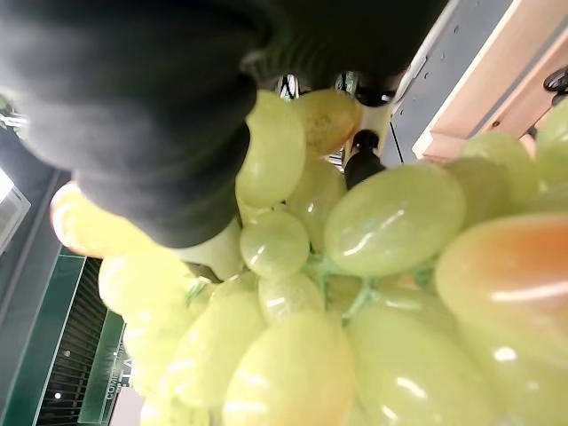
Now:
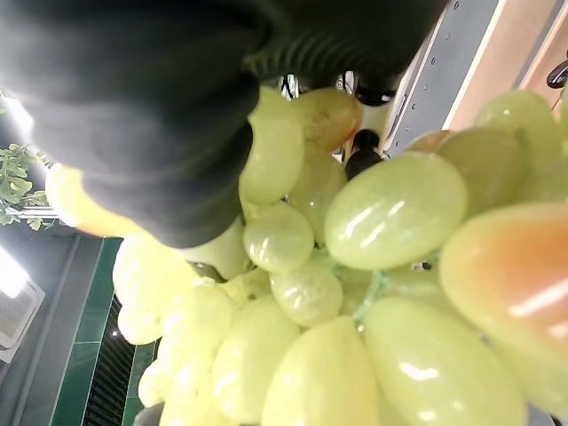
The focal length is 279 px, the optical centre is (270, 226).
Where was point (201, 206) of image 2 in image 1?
on the gripper
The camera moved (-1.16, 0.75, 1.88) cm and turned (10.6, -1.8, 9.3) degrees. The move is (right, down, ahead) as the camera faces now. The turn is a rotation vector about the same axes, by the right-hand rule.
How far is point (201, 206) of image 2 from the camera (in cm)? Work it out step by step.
Match in image 1: it moves with the camera, so can't triangulate
Estimated depth ≈ 6.1 cm
